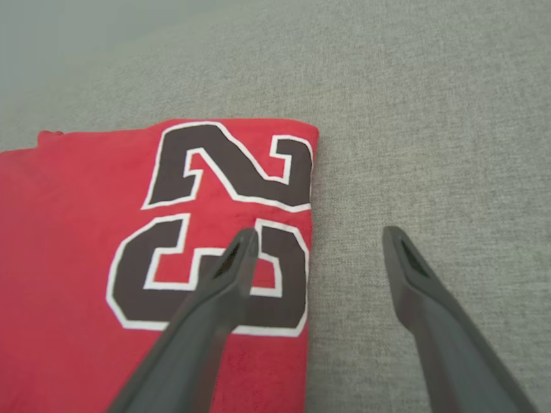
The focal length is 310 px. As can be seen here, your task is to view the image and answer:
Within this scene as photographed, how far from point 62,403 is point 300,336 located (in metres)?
0.090

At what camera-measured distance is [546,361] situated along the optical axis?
0.090m

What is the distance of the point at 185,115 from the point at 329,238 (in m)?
0.142

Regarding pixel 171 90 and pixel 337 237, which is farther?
pixel 171 90

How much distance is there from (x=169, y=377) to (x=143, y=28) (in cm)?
78.1

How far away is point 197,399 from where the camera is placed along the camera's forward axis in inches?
2.49

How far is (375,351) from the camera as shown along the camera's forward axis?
0.368ft

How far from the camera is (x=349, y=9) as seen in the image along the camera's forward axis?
8.71 inches

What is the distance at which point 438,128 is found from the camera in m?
0.143

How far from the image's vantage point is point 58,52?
77.6 centimetres

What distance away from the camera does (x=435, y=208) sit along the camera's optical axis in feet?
0.412

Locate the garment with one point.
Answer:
(61,269)

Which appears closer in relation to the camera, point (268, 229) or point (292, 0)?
point (268, 229)

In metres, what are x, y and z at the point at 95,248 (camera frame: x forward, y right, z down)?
(0.136, -0.073, 0.017)

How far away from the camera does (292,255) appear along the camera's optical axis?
122 mm

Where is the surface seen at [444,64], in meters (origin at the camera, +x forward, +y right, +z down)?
(0.161, 0.091, -0.077)

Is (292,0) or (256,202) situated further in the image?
(292,0)

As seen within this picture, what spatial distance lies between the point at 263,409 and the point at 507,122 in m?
0.152
